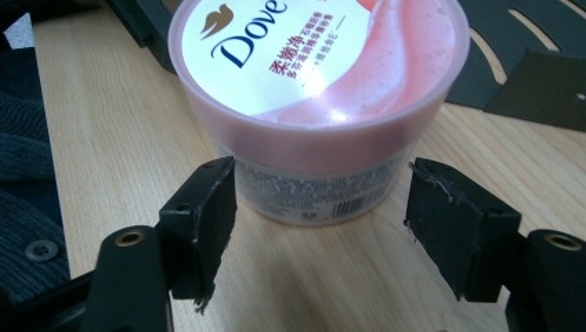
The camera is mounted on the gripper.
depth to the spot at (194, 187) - 77mm
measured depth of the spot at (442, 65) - 95mm
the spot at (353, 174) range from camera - 103mm
